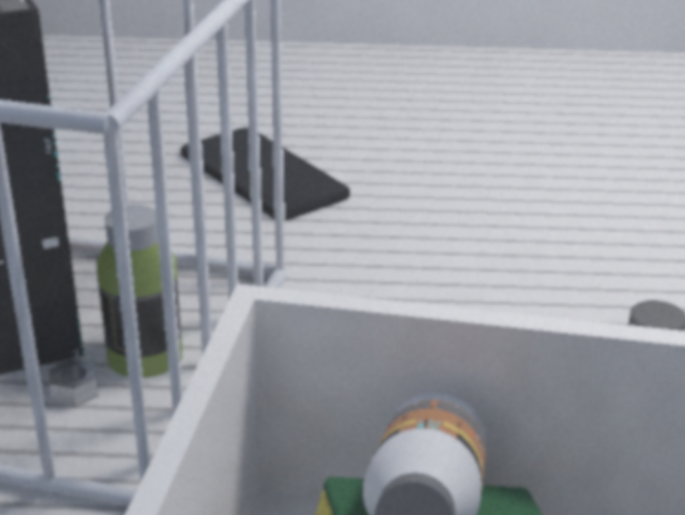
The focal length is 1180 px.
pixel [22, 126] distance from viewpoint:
25 inches
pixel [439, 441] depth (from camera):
18 inches
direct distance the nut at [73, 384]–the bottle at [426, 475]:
11 inches
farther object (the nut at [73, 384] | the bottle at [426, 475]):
the nut
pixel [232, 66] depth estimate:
44 inches
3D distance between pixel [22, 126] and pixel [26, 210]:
2 inches
